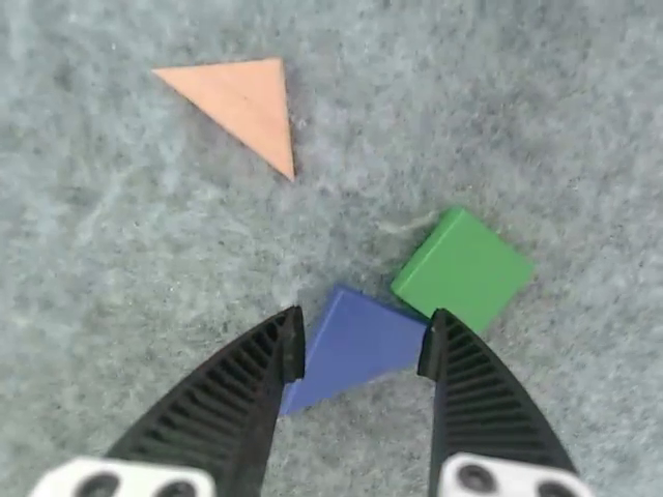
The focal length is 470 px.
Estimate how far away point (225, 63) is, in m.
0.136
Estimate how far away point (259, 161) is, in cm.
14.3
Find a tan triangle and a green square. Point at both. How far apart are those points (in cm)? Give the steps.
Tan triangle: pixel (244, 103), depth ~ 13.2 cm
Green square: pixel (463, 268), depth ~ 15.5 cm
Difference across the image ~ 8.3 cm
Depth difference = 15.5 - 13.2 = 2.3 cm
Straight-line distance = sqrt(difference across the image**2 + depth difference**2) = sqrt(8.3**2 + 2.3**2) = 8.6 cm
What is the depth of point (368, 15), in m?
0.141
